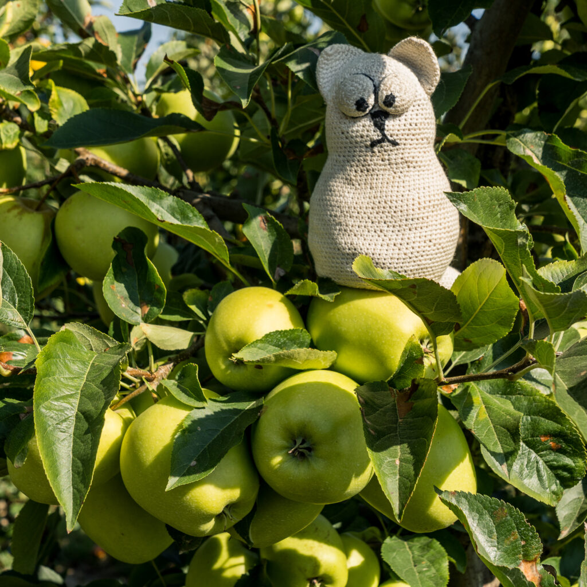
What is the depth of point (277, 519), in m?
1.235
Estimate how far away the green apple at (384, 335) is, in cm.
123.3
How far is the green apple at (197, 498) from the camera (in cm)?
120.7
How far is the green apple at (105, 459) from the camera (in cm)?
122.9
